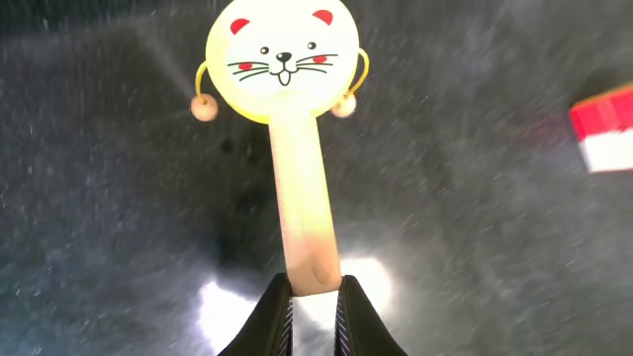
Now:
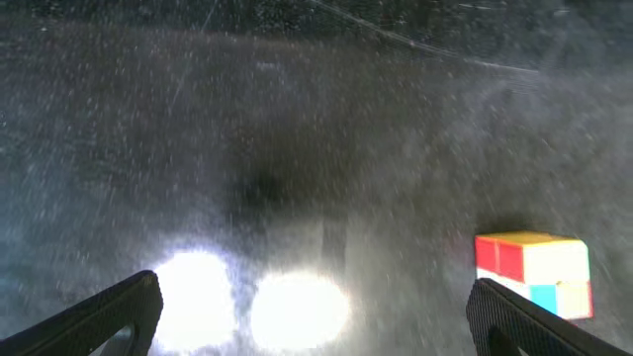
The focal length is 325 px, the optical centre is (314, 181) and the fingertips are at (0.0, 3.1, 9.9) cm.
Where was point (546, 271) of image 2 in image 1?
out of view
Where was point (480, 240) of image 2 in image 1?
[578, 109]
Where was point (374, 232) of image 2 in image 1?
[466, 138]
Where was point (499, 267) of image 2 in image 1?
[619, 123]
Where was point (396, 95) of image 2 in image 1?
out of view
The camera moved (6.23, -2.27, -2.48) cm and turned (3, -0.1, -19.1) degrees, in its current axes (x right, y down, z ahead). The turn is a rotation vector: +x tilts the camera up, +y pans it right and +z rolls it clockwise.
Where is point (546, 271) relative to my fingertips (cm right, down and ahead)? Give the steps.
Match in image 1: out of view, so can't triangulate
Estimated depth ≈ 21.8 cm
Right of the camera ≈ 15.7 cm
Down from the camera ≈ 6.1 cm
Offset = (right, down, depth) - fingertips = (15.7, 6.1, 21.8) - (0.0, 3.1, 9.9) = (15.7, 3.0, 11.9) cm
Would closing now pinch that exact spot? no
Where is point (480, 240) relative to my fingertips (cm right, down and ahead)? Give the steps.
Match in image 1: (578, 109)
Lens distortion: small
Corrected for the turn = (578, 109) rotated by (-3, 0.1, 19.1) degrees = (584, 216)
Disparity in x = 584 - 480 = 104 px
Pixels from centre = 584 - 314 = 270 px
Depth = (focal length · move right - pixels from centre · move ahead) / disparity = (325 · 6.23 - 270 · (-2.48)) / 104 = (2024.75 - (-669.6)) / 104 = 2694.35 / 104 = 25.9 cm
Right of the camera = (x - centre x) · depth / focal length = (480 - 314) · 25.9 / 325 = 13.2 cm
Down from the camera = (y - centre y) · depth / focal length = (240 - 181) · 25.9 / 325 = 4.7 cm
Offset = (right, down, depth) - fingertips = (13.2, 4.7, 25.9) - (0.0, 3.1, 9.9) = (13.2, 1.6, 16.0) cm
Would closing now pinch that exact spot? no
